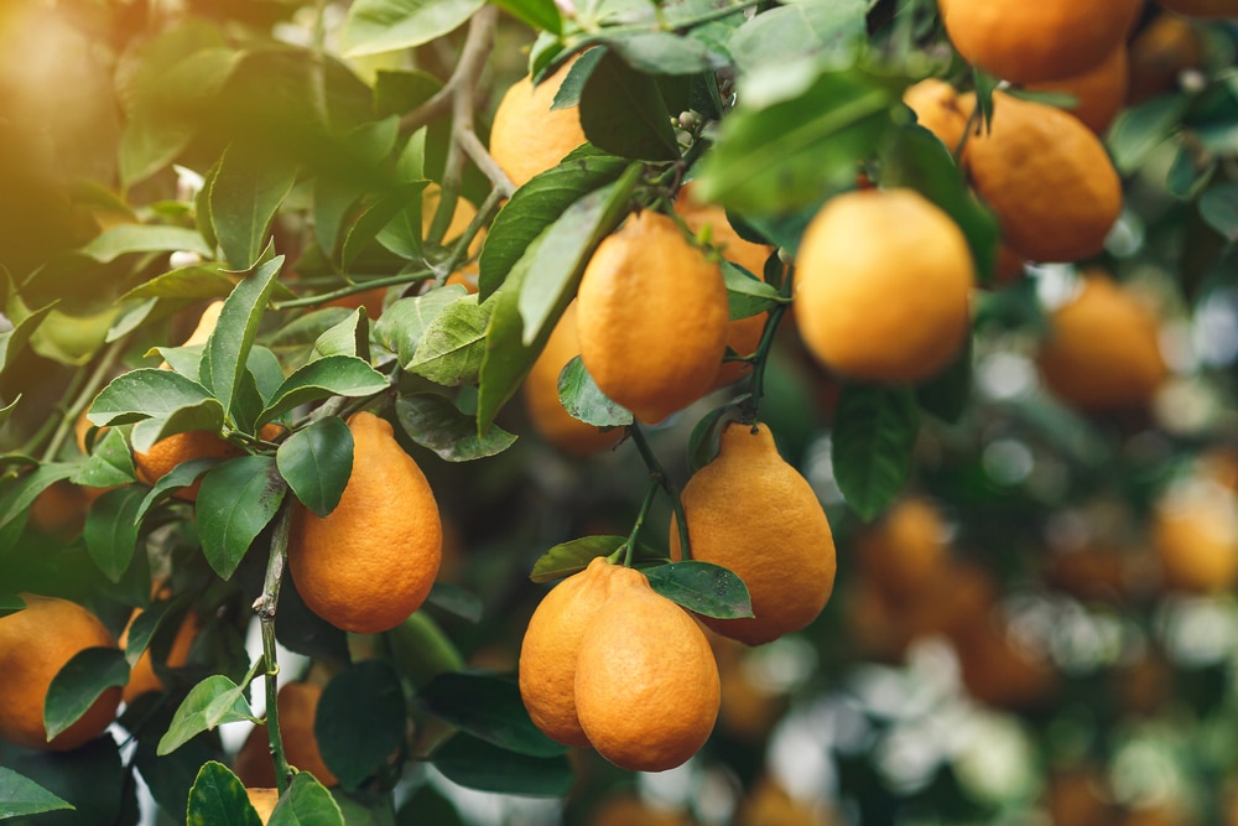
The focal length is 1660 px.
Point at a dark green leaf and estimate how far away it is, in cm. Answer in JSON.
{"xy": [540, 209], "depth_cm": 66.7}
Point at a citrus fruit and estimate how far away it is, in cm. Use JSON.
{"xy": [370, 538], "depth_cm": 70.5}
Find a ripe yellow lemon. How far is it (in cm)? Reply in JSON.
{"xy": [759, 535], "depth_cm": 71.8}
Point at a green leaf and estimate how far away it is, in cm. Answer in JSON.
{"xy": [509, 313], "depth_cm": 63.6}
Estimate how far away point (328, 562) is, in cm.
70.7
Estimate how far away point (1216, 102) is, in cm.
96.1
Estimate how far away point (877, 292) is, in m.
0.521
